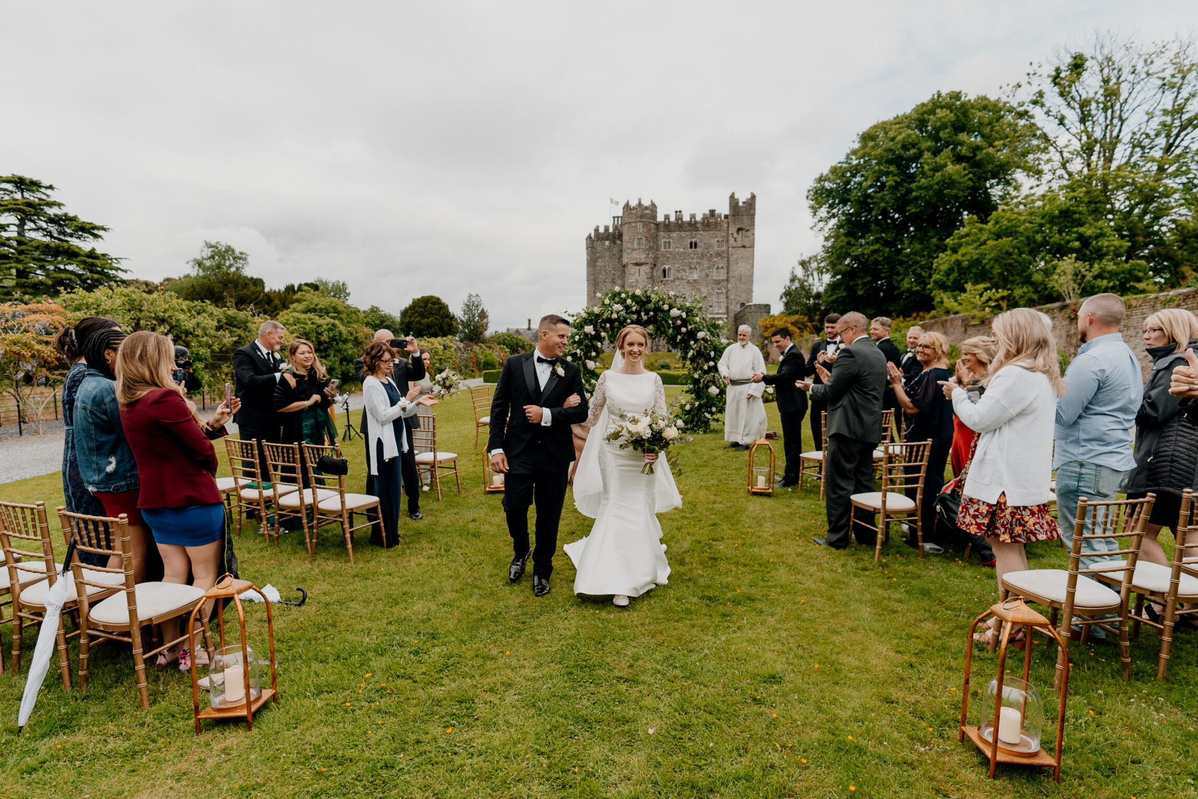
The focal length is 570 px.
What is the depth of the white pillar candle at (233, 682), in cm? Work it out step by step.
Edge pixels: (233, 665), (235, 701)
Physical size ~ 21.5 cm
Apparent size = sqrt((235 - 233)**2 + (701 - 665)**2) = 36 px
Depth = focal length * physical size / apparent size = 570 * 21.5 / 36 = 340.4 cm
